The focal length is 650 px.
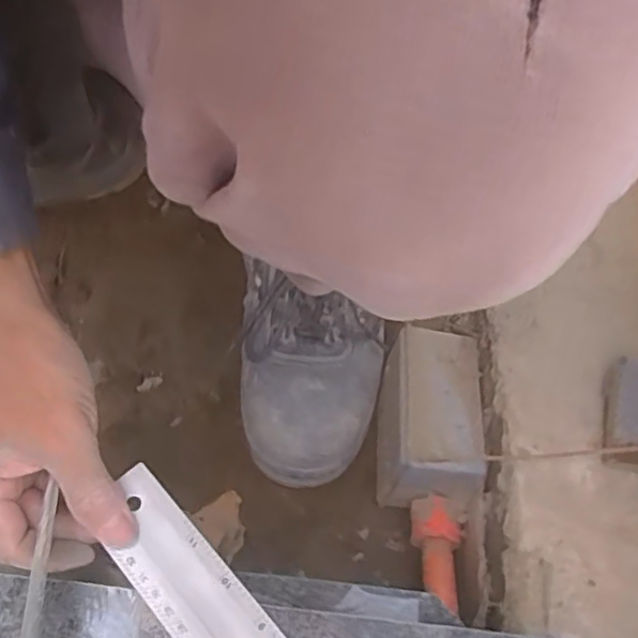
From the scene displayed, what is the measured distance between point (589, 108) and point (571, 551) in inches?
12.82

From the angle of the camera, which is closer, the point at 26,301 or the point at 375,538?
the point at 26,301

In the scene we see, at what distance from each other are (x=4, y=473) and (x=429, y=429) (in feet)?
0.914

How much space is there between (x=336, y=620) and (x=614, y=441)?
22.5 centimetres

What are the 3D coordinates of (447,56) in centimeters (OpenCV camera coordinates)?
(2.1, -4.3, 12.2)

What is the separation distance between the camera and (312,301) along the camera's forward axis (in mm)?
489

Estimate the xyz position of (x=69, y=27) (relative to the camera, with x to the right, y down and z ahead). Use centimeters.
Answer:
(-13.9, -15.8, 37.2)

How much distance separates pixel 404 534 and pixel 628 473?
0.158m

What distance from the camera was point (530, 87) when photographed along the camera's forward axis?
127 millimetres

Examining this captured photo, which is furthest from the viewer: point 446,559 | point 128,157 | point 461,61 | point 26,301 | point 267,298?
point 128,157

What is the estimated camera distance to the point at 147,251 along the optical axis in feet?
1.927

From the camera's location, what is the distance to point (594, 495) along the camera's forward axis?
409 mm

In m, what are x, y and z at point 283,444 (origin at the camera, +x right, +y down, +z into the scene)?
(-0.026, 0.092, 0.458)

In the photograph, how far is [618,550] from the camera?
1.280 ft

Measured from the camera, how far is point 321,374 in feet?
1.573

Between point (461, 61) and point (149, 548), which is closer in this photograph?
point (461, 61)

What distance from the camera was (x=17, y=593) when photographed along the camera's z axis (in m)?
0.268

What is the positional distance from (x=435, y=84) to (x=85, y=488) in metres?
0.223

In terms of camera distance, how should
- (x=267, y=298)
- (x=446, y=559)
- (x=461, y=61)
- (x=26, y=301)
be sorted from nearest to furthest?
(x=461, y=61), (x=26, y=301), (x=446, y=559), (x=267, y=298)

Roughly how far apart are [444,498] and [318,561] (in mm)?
102

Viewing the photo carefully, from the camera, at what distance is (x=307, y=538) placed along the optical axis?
47.2 centimetres

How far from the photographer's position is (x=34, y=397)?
26.2 cm
